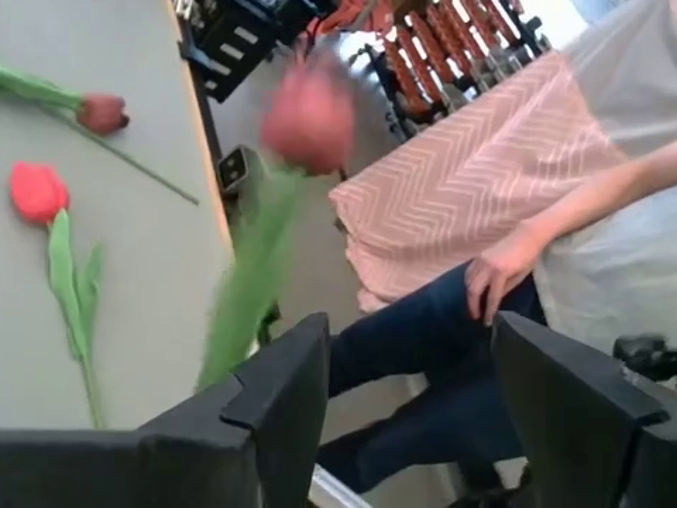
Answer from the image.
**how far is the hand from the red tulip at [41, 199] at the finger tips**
34.0 cm

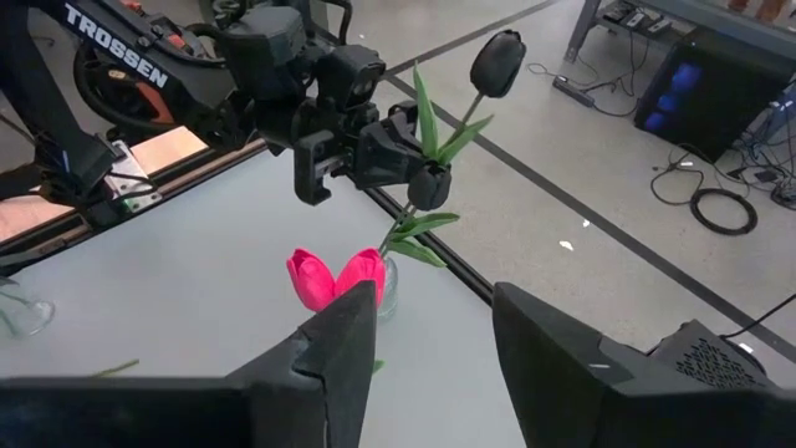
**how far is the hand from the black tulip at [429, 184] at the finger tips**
22.6 cm

